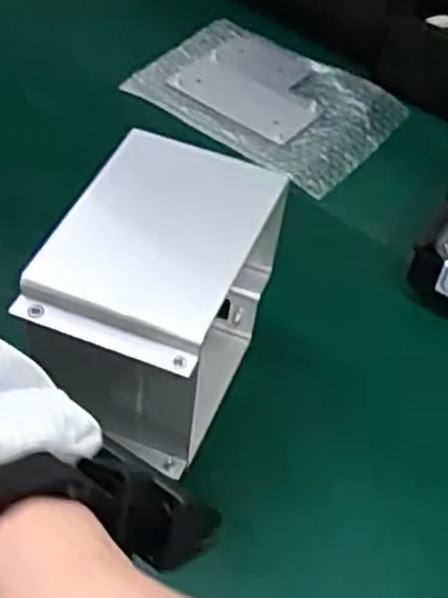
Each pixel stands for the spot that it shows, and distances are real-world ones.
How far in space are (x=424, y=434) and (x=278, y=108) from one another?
323mm

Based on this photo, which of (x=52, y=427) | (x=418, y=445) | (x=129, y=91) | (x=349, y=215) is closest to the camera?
(x=52, y=427)

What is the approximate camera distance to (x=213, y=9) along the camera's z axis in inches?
34.69

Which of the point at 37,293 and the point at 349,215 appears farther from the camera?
the point at 349,215

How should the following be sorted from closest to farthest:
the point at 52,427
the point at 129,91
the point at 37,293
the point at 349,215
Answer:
the point at 52,427 → the point at 37,293 → the point at 349,215 → the point at 129,91

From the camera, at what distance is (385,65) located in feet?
2.650

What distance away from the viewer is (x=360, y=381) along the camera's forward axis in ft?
1.992

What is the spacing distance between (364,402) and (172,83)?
0.342m

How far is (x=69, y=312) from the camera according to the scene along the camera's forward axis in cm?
42.2

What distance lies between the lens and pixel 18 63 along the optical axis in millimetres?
749

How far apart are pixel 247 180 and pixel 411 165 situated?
0.268 meters

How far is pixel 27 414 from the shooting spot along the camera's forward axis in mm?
296

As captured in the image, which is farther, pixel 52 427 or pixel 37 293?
pixel 37 293

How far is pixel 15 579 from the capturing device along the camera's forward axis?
0.778 feet

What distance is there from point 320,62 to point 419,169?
0.534 ft

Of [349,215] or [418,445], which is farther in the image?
[349,215]

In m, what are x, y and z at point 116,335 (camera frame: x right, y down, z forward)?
(-0.057, 0.020, 0.417)

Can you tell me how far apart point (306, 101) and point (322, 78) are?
3.8 cm

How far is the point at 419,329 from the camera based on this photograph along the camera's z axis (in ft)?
1.968

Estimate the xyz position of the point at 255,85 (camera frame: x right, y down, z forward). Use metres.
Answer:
(0.027, -0.190, 0.763)

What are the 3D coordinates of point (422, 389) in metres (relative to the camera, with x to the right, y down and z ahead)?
(0.149, 0.069, 0.598)

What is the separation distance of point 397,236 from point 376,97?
0.628 ft

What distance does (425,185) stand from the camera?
65.8 centimetres
